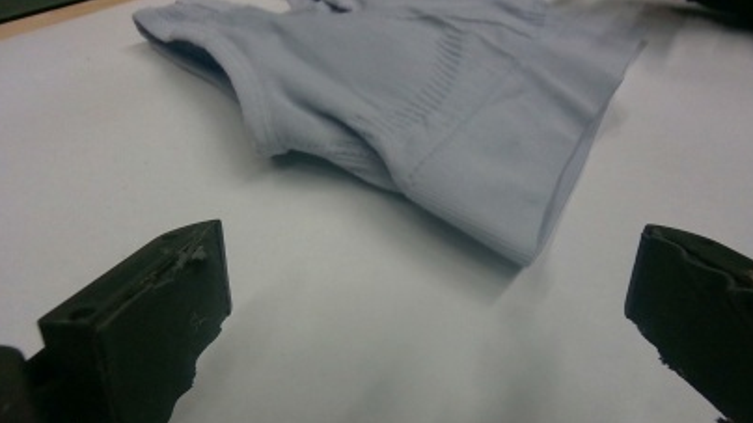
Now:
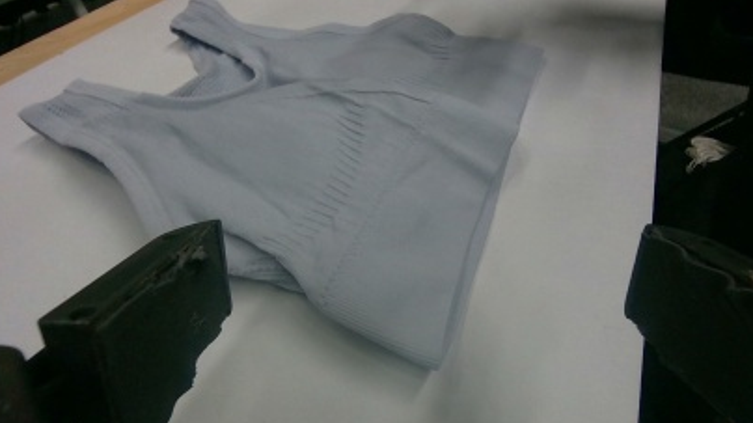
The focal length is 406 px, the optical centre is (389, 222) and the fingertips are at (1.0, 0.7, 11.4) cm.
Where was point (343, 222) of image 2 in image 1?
[436, 122]
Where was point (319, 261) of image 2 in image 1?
[410, 146]
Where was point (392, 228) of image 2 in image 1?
[484, 139]
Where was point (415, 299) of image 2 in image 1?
[506, 201]
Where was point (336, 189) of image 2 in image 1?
[430, 95]
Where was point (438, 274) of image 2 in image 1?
[530, 189]
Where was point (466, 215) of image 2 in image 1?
[561, 147]
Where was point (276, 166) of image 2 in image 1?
[373, 67]
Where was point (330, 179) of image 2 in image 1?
[425, 86]
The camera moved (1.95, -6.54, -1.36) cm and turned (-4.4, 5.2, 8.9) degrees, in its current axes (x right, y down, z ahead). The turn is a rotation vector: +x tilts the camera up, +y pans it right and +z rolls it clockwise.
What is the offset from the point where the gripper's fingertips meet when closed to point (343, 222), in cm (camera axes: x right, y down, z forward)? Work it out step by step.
Match in image 1: (436, 122)
Lens distortion: small
Without the rotation = (436, 122) rotated by (4.4, -5.2, -8.9) degrees = (381, 86)
Parallax in y = 86 - 222 = -136 px
Pixels from centre = 86 - 222 = -136 px
Depth = (focal length × move down - pixels from centre × move ahead) / parallax = (406 × (-6.54) - (-136) × (-1.36)) / (-136) = (-2655.24 - 184.96) / (-136) = -2840.2 / (-136) = 20.9 cm
Right of the camera = (x - centre x) × depth / focal length = (343 - 389) × 20.9 / 406 = -2.4 cm
Down from the camera = (y - centre y) × depth / focal length = (222 - 222) × 20.9 / 406 = 0.0 cm
From the fingertips = (right, down, depth) - fingertips = (-2.4, 0.0, 20.9) - (1.0, 0.7, 11.4) = (-3.4, -0.7, 9.5) cm
Between the fingers? no
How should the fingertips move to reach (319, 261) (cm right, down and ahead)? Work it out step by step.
Match in image 1: (410, 146)
Lens distortion: small
Without the rotation = (410, 146) rotated by (4.4, -5.2, -8.9) degrees = (359, 114)
Parallax in y = 114 - 261 = -147 px
Pixels from centre = 114 - 222 = -108 px
Depth = (focal length × move down - pixels from centre × move ahead) / parallax = (406 × (-6.54) - (-108) × (-1.36)) / (-147) = (-2655.24 - 146.88) / (-147) = -2802.12 / (-147) = 19.1 cm
Right of the camera = (x - centre x) × depth / focal length = (319 - 389) × 19.1 / 406 = -3.3 cm
Down from the camera = (y - centre y) × depth / focal length = (261 - 222) × 19.1 / 406 = 1.8 cm
From the fingertips = (right, down, depth) - fingertips = (-3.3, 1.8, 19.1) - (1.0, 0.7, 11.4) = (-4.3, 1.1, 7.7) cm
Between the fingers? no
